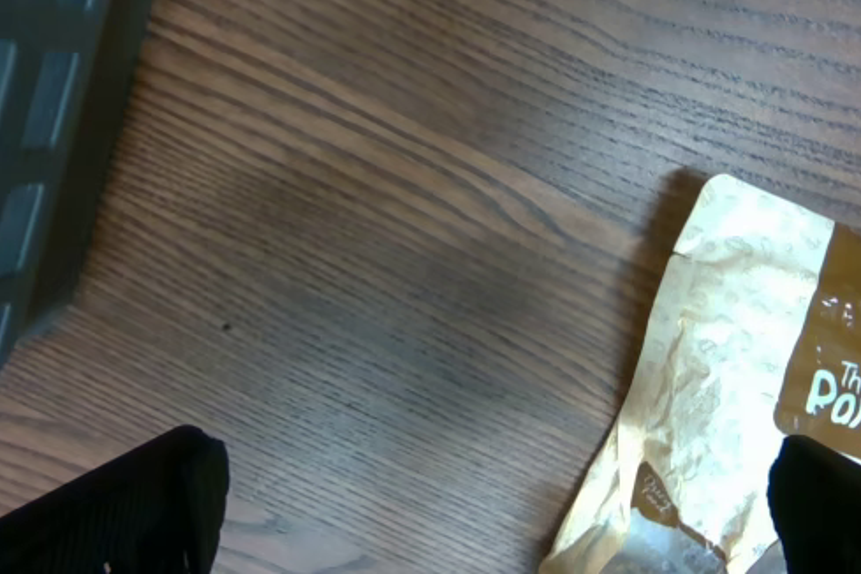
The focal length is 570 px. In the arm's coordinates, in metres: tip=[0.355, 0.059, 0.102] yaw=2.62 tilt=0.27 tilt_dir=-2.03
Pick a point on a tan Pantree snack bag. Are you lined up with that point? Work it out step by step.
Tan Pantree snack bag: pixel (816, 338)
Going straight down, the gripper lands at: (494, 295)
Error right in the picture ≈ 0.098 m
Error up in the picture ≈ -0.004 m
Picture right, in the arm's axes = (cos(yaw), sin(yaw)) = (cos(2.62), sin(2.62)) = (-0.867, 0.498)
Picture up, in the arm's axes = (-sin(yaw), cos(yaw)) = (-0.498, -0.867)
Move = error right × picture right + error up × picture up = 0.098 × (-0.867, 0.498) + (-0.004) × (-0.498, -0.867) = (-0.083, 0.052) m
New position = tip + move = (0.355, 0.059) + (-0.083, 0.052) = (0.272, 0.111) m
Length of the move = √((-0.083)² + 0.052²) = 0.098 m
Lined up (within 0.02 m)? 0.098 ≥ 0.02, so no
